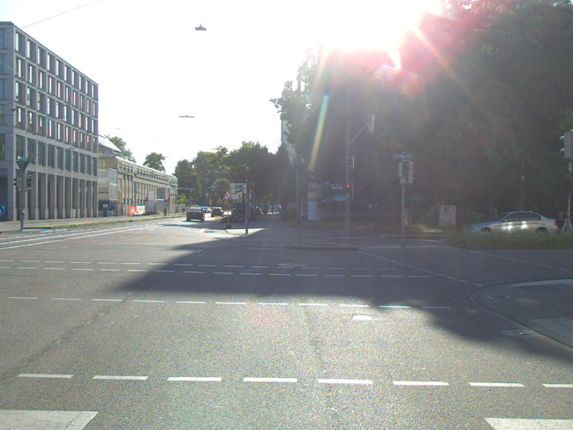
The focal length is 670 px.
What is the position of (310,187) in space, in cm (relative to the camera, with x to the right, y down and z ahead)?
(236, -264, 6660)

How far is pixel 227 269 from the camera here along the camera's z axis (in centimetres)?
1727

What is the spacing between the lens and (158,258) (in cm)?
2003

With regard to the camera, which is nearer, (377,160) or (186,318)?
(186,318)

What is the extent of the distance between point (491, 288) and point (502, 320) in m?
3.86

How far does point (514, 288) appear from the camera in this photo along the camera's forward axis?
13.5 m

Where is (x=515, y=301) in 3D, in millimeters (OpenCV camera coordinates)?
(4035, 1457, 11704)

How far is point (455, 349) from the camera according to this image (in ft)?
25.8

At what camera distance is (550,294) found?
40.3ft

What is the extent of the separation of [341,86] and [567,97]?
1495cm

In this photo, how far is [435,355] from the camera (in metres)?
7.43

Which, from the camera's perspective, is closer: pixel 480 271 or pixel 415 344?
pixel 415 344

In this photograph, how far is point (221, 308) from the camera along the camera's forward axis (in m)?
10.6

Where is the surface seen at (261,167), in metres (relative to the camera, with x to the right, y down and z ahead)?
(-2.96, -5.29, 78.63)

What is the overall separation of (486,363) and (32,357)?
15.8 feet

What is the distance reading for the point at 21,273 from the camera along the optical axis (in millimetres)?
15292

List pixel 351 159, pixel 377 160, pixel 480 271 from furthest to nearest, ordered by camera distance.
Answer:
1. pixel 377 160
2. pixel 351 159
3. pixel 480 271

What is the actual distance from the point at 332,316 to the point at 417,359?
3019mm

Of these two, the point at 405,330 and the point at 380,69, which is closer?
the point at 405,330

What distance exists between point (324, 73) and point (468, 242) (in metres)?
29.5

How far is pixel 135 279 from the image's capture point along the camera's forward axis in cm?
1457

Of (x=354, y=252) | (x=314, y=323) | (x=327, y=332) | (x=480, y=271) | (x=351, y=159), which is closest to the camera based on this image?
(x=327, y=332)

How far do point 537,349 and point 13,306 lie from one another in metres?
7.57
